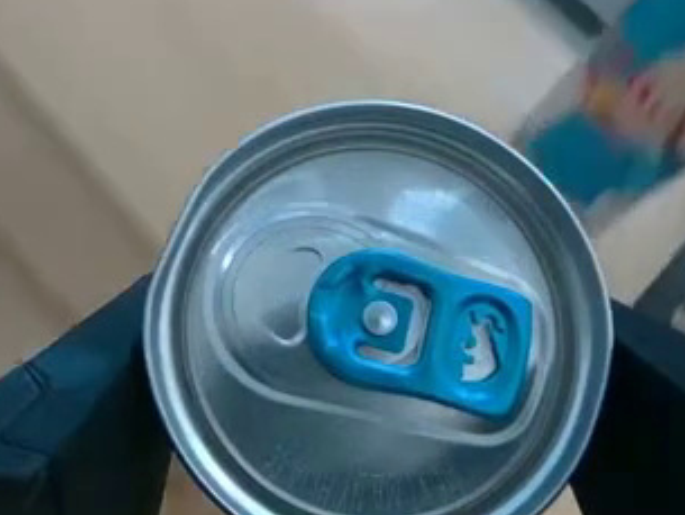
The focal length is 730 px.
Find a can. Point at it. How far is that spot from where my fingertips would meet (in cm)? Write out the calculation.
Where the fingertips would meet: pixel (378, 315), depth: about 10.9 cm
Can: pixel (378, 306), depth: about 8.1 cm
Forward = object depth - fingertip depth = 8.1 - 10.9 = -2.8 cm
Right of the fingertips: about -0.3 cm
Down from the fingertips: about -0.6 cm
Total distance = sqrt(forward^2 + right^2 + down^2) = sqrt((-2.8)^2 + (-0.3)^2 + (-0.6)^2) = 2.9 cm
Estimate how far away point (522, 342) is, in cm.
8.1
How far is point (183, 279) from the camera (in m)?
0.08
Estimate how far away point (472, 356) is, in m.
0.08
